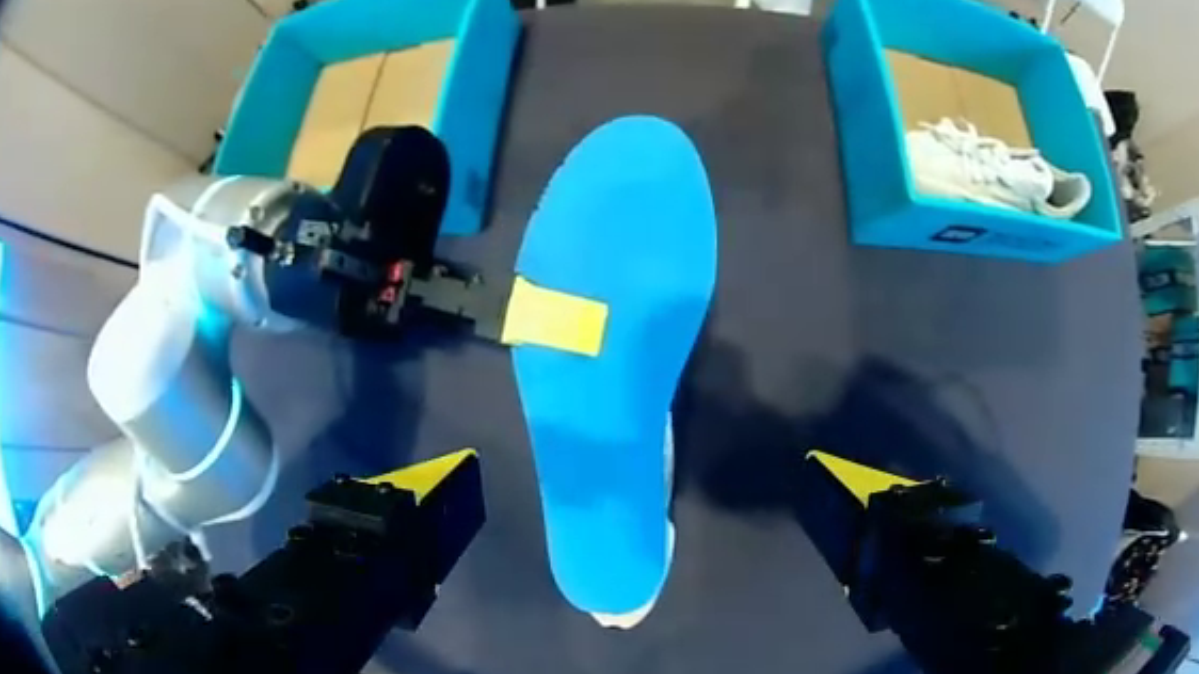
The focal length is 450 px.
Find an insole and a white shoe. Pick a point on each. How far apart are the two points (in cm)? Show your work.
Insole: at (619, 235), depth ≈ 19.6 cm
White shoe: at (961, 165), depth ≈ 38.4 cm
Gap across the image ≈ 37.4 cm
Depth gap = 38.4 − 19.6 = 18.8 cm
Distance = √(gap across the image² + depth gap²) = √(37.4² + 18.8²) = 41.9 cm
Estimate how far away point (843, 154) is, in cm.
46.9
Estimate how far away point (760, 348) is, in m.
0.445
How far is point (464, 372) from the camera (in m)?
0.450
